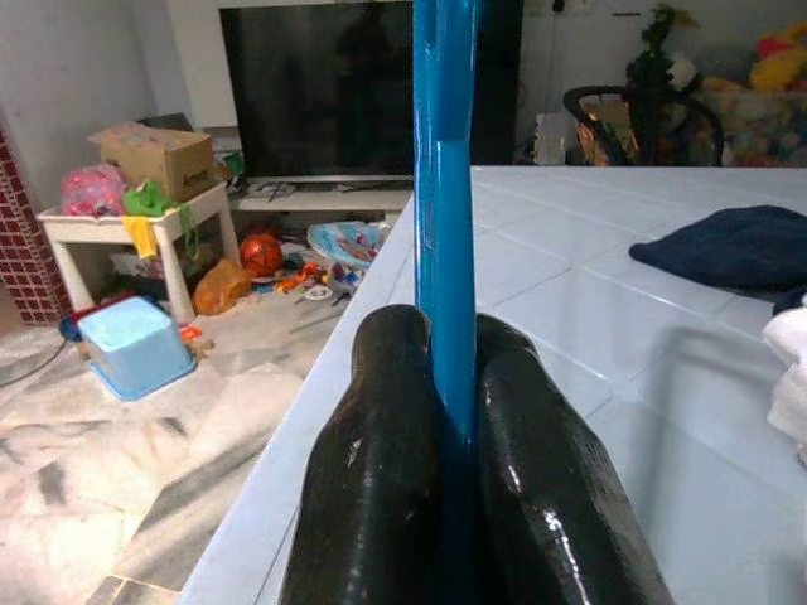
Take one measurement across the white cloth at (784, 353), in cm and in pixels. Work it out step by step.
Real size ≈ 5.6 cm
Edges: (784, 311), (784, 431)
Size in pixels = 431 - 311 = 120 px
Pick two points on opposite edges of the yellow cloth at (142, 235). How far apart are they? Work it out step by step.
Real size ≈ 13.8 cm
Edges: (132, 216), (153, 256)
Size in pixels = √((153 - 132)² + (256 - 216)²) = 45 px
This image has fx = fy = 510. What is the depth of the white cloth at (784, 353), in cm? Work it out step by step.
Distance from the camera = focal length · real size / size in pixels = 510 · 5.6 / 120 = 23.8 cm
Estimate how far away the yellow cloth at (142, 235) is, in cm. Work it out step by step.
Distance from the camera = focal length · real size / size in pixels = 510 · 13.8 / 45 = 156.4 cm
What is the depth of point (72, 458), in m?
1.229
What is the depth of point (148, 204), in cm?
164.2
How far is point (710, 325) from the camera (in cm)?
34.3
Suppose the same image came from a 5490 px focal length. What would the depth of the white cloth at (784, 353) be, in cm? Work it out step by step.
Distance from the camera = focal length · real size / size in pixels = 5490 · 5.6 / 120 = 256.2 cm
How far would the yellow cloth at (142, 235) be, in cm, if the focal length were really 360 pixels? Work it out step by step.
Distance from the camera = focal length · real size / size in pixels = 360 · 13.8 / 45 = 110.4 cm
